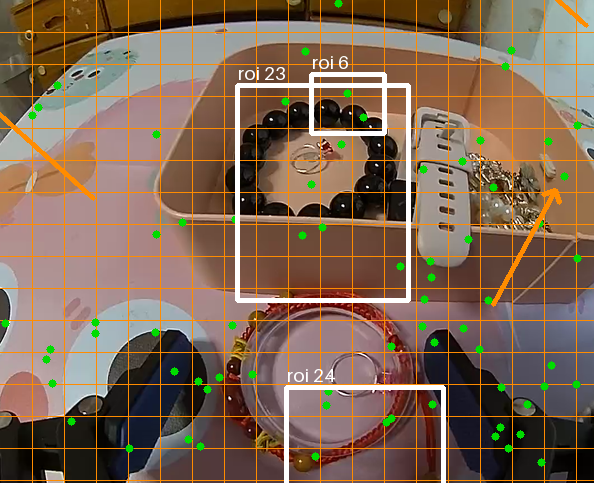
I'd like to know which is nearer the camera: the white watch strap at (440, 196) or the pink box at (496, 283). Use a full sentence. Between the white watch strap at (440, 196) and the pink box at (496, 283), the one closer to the camera is the white watch strap.
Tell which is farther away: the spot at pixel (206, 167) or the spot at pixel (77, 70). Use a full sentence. In this photo, of the spot at pixel (206, 167) and the spot at pixel (77, 70), the more distant one is the spot at pixel (77, 70).
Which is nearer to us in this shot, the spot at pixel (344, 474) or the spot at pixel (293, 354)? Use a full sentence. In the comparison between the spot at pixel (344, 474) and the spot at pixel (293, 354), the closer to the camera is the spot at pixel (344, 474).
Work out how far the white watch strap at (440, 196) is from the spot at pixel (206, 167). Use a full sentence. A string stretched from the white watch strap at (440, 196) to the spot at pixel (206, 167) would measure 0.097 meters.
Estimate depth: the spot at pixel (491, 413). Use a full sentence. The spot at pixel (491, 413) appears at a camera distance of 0.065 meters.
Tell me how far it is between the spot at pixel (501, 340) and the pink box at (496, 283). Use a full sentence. As the crow flies, the spot at pixel (501, 340) to the pink box at (496, 283) is 0.025 meters.
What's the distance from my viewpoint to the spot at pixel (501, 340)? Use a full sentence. The spot at pixel (501, 340) appears at a camera distance of 0.118 meters.
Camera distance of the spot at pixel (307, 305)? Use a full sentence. The z-distance from the camera to the spot at pixel (307, 305) is 0.126 meters.
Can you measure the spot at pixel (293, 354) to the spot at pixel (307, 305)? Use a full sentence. The straight-line distance between the spot at pixel (293, 354) and the spot at pixel (307, 305) is 0.019 meters.
